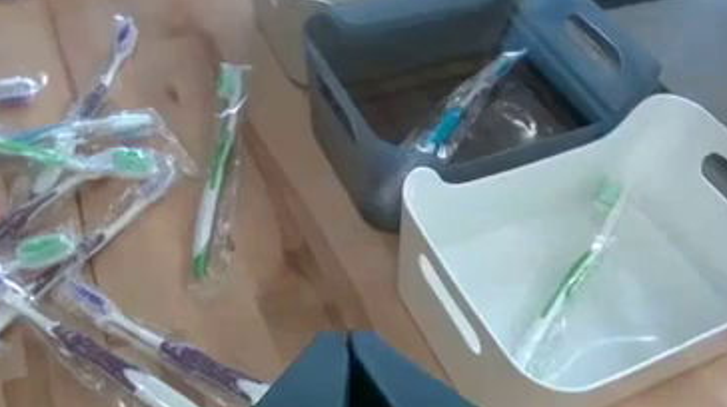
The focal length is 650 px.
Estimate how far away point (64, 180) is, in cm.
42.3
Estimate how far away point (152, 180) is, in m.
0.431
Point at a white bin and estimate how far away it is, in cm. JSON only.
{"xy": [702, 276], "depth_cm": 38.9}
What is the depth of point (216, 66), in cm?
50.8
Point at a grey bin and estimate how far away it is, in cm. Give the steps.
Location: (394, 46)
Edges: (318, 139), (600, 10)
Apparent size = √((600 − 318)² + (139 − 10)²) = 310 px
Real size ≈ 20.6 cm
Distance from the camera = focal length × real size ÷ apparent size = 650 × 20.6 ÷ 310 = 43.2 cm
